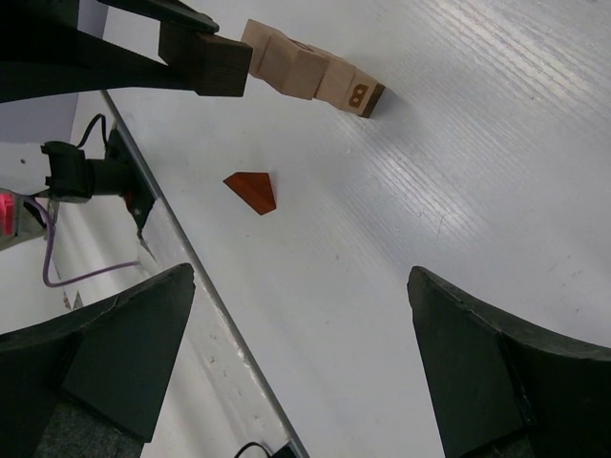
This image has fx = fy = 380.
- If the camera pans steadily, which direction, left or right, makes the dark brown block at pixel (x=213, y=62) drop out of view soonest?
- Right.
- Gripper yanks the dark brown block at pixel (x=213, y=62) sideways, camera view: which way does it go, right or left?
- Right.
